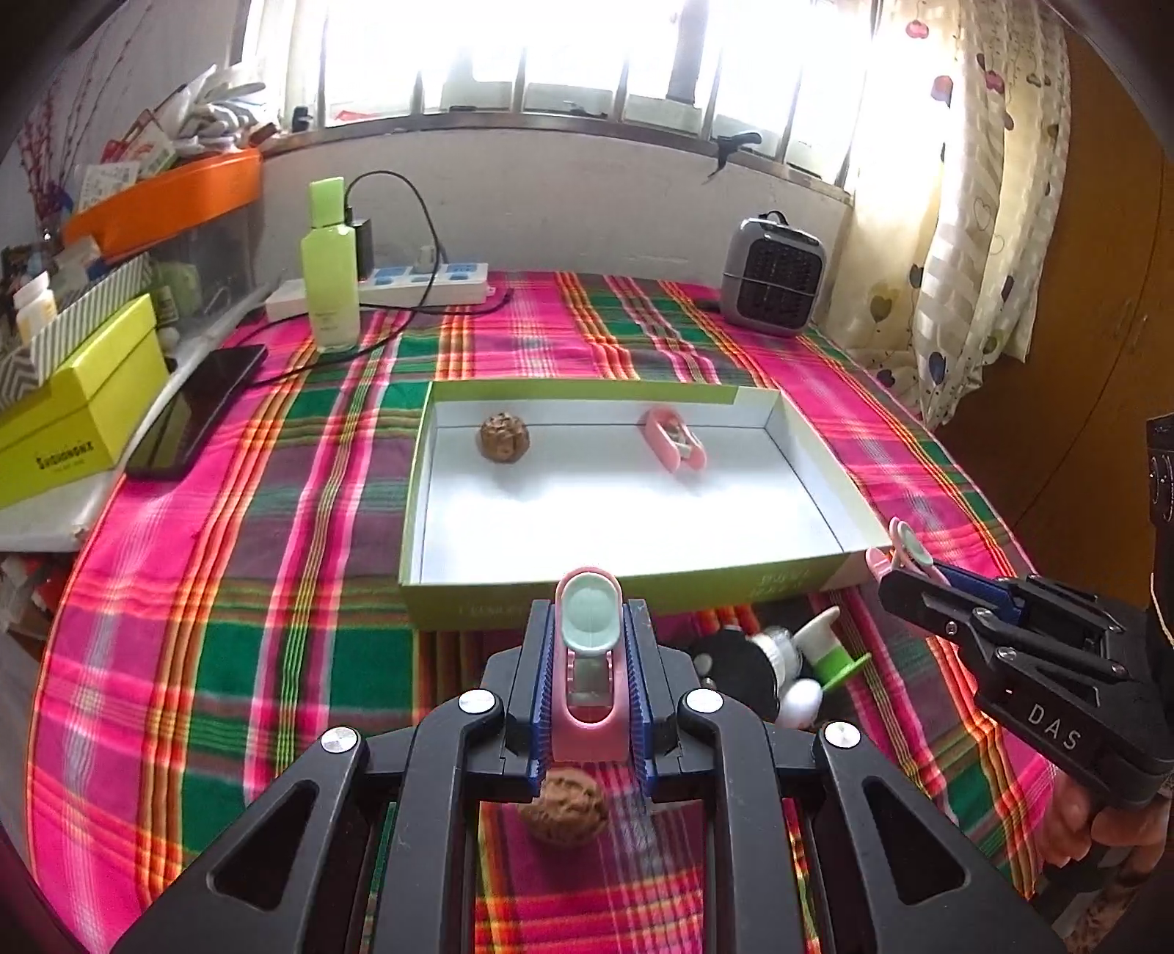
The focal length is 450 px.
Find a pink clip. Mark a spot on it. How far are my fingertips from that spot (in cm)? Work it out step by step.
Where the fingertips would meet: pixel (585, 616), depth ≈ 13.1 cm
Pink clip: pixel (674, 445), depth ≈ 26.4 cm
Forward = object depth − fingertip depth = 26.4 − 13.1 = 13.3 cm
Right of the fingertips ≈ 5.3 cm
Down from the fingertips ≈ -6.6 cm
Total distance = √(forward² + right² + down²) = √(13.3² + 5.3² + (-6.6)²) = 15.8 cm
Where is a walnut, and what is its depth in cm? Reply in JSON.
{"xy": [569, 813], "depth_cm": 11.5}
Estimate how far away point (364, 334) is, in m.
0.37
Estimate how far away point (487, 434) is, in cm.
24.7
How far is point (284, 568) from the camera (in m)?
0.19
